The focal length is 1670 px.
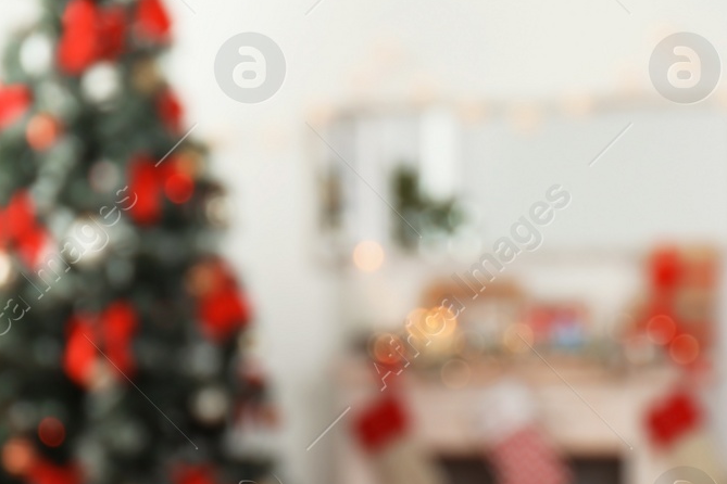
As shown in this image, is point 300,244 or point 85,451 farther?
point 300,244

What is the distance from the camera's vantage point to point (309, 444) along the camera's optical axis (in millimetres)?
5436

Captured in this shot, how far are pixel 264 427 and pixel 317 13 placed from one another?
4.51 ft

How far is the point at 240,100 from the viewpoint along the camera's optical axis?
221 inches

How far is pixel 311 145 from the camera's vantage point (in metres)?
5.56

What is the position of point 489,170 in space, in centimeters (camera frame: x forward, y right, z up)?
(536, 40, 23)

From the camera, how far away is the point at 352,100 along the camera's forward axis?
217 inches

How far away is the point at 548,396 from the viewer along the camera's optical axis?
502 centimetres

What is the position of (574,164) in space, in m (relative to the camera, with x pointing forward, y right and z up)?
(5.29, 0.67, 0.25)

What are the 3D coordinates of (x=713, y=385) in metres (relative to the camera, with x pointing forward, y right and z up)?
(5.05, 1.07, -0.44)

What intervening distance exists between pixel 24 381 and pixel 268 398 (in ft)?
2.61

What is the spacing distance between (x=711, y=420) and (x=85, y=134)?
81.6 inches

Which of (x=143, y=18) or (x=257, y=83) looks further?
(x=257, y=83)

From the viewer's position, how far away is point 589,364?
16.3 feet

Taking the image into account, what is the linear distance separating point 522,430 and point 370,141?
1137 mm

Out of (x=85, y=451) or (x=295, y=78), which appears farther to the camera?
(x=295, y=78)

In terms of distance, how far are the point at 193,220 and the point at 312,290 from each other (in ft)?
2.76

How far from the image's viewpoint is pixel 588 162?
5271 mm

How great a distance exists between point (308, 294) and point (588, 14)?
50.6 inches

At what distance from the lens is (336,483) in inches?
210

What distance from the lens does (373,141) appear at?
5515mm
